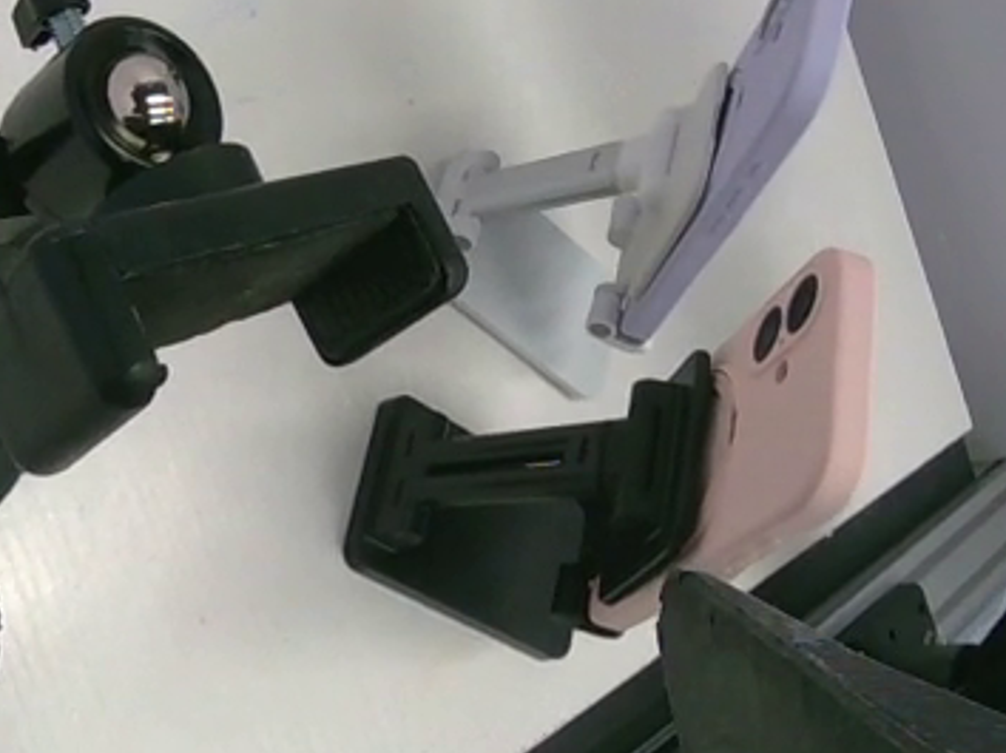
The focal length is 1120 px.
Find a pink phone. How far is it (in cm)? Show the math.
Location: (791, 427)
Endpoints: (757, 562), (822, 253)
Apparent span = √((822 − 757)² + (562 − 253)²) = 316 px
Actual span ≈ 8.2 cm
Distance = focal length × actual span / apparent span = 1120 × 8.2 / 316 = 29.1 cm
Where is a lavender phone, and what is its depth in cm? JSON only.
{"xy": [777, 86], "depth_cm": 31.6}
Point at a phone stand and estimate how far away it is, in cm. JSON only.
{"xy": [487, 527], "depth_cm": 43.0}
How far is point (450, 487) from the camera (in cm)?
38.1
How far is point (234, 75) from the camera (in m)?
0.401
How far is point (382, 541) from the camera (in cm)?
39.5
